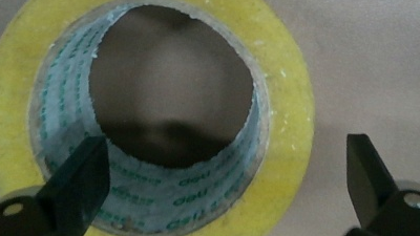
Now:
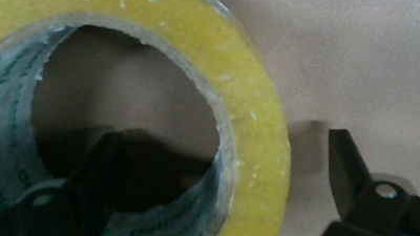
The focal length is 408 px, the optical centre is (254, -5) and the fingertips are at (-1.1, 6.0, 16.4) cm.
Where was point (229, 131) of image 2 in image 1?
[263, 87]
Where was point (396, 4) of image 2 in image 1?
out of view
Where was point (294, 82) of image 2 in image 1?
[311, 52]
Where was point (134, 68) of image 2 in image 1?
[173, 46]
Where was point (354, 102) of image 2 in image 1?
[364, 68]
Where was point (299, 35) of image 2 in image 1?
[314, 11]
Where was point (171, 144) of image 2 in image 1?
[204, 119]
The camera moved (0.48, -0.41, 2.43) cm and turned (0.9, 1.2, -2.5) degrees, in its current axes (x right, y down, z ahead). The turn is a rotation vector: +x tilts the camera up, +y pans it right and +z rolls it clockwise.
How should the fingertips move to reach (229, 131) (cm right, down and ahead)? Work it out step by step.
In image 1: (263, 87)
Lens distortion: small
Corrected for the turn = (263, 87) rotated by (-0.9, -1.2, 2.5) degrees = (250, 94)
Shift in y = 94 − 131 = -37 px
Pixels from centre = 94 − (-5) = 99 px
Depth = (focal length × move down − pixels from centre × move ahead) ÷ shift = (408 × (-0.41) − 99 × 2.43) ÷ (-37) = (-167.28 − 240.57) ÷ (-37) = -407.85 ÷ (-37) = 11.0 cm
Right of the camera = (x − centre x) × depth ÷ focal length = (229 − 254) × 11.0 ÷ 408 = -0.7 cm
Down from the camera = (y − centre y) × depth ÷ focal length = (131 − (-5)) × 11.0 ÷ 408 = 3.7 cm
From the fingertips = (right, down, depth) − fingertips = (-0.7, 3.7, 11.0) − (-1.1, 6.0, 16.4) = (0.4, -2.3, -5.4) cm
Would closing now pinch that exact spot? no
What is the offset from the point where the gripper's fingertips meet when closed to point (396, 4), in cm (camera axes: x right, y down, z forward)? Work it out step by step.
In image 1: out of view, so can't triangulate
Depth by eye ≈ 15.4 cm
Right of the camera = (x − centre x) × depth ÷ focal length = (396 − 254) × 15.4 ÷ 408 = 5.4 cm
Down from the camera = (y − centre y) × depth ÷ focal length = (4 − (-5)) × 15.4 ÷ 408 = 0.3 cm
From the fingertips = (right, down, depth) − fingertips = (5.4, 0.3, 15.4) − (-1.1, 6.0, 16.4) = (6.5, -5.7, -1.0) cm
Would closing now pinch that exact spot? no
